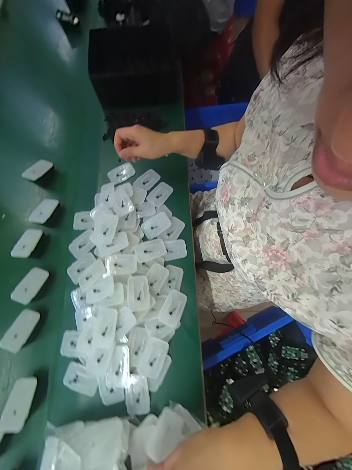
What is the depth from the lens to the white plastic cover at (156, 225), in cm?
39.1
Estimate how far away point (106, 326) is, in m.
0.318
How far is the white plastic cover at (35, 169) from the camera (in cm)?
41.3
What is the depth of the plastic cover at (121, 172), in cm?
43.5
